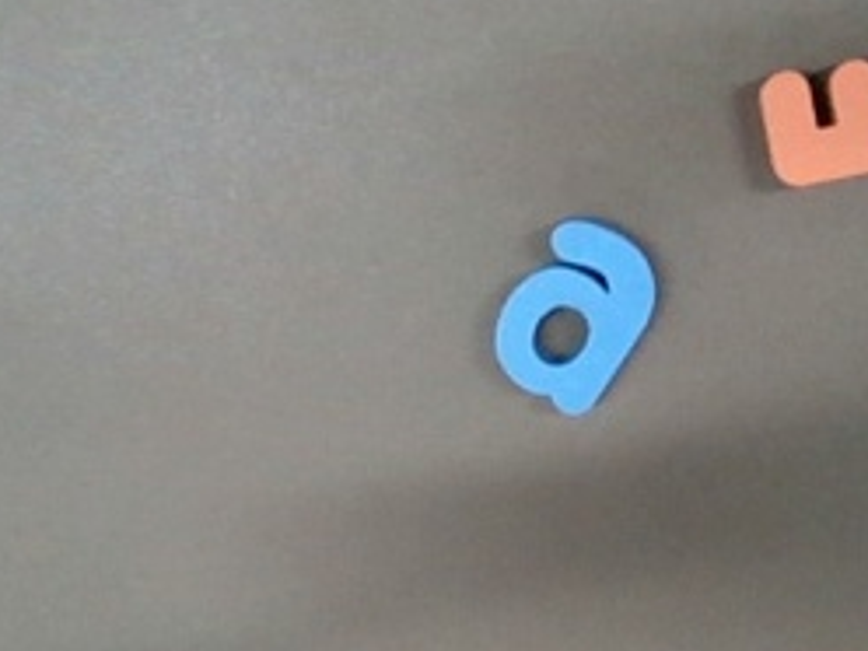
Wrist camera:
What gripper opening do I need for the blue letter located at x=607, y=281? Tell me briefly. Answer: The physical width of the blue letter located at x=607, y=281 comes out to 2.4cm.
